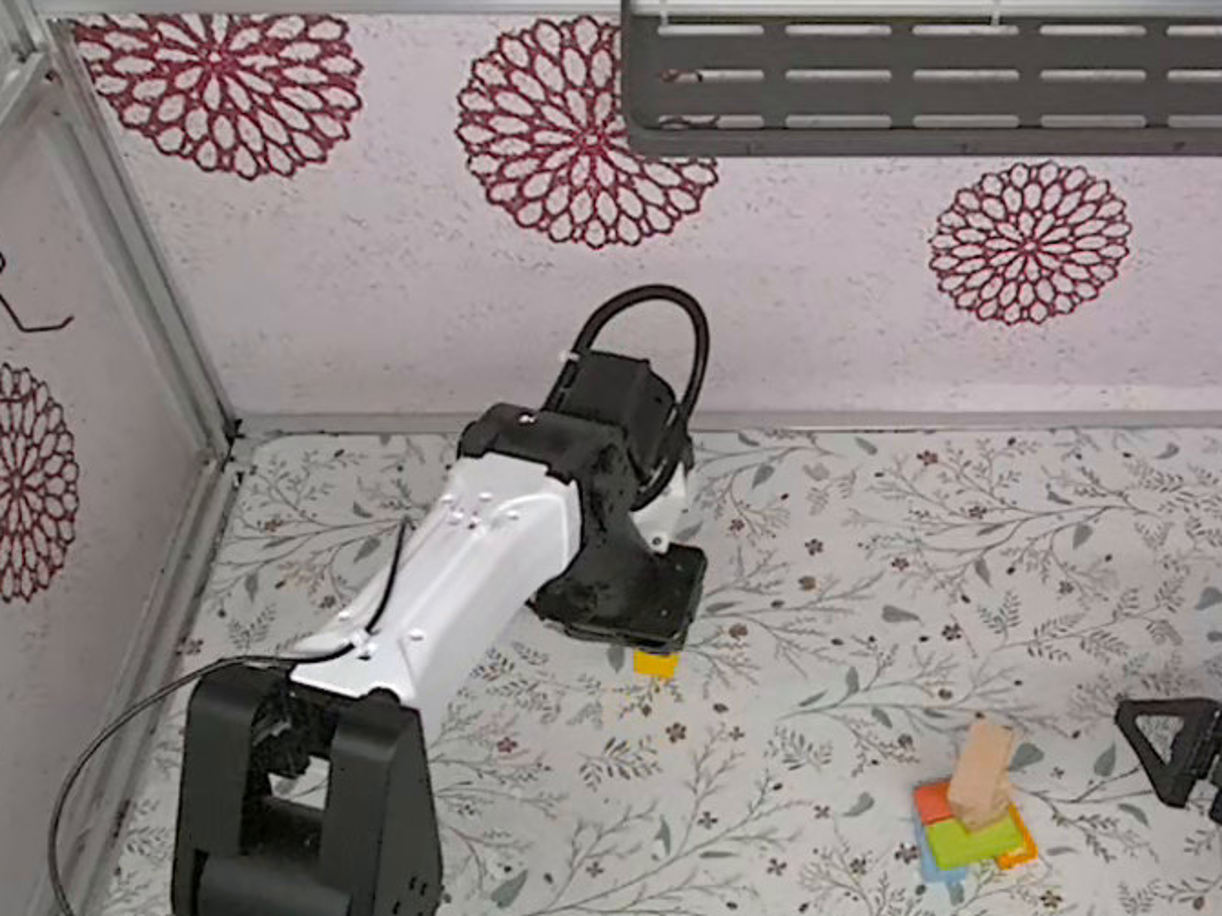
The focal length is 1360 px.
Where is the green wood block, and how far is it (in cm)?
(955, 845), 94.7 cm
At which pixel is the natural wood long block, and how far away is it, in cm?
(980, 783), 89.0 cm
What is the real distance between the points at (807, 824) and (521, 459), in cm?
41.7
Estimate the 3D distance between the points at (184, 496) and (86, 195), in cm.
30.5
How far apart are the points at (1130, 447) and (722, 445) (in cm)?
37.1
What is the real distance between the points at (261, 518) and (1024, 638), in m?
0.66
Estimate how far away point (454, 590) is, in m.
0.61
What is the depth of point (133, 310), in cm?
113.9
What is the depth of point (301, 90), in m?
1.02
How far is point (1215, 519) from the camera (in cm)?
117.3
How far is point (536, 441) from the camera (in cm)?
70.4
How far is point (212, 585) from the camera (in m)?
1.14
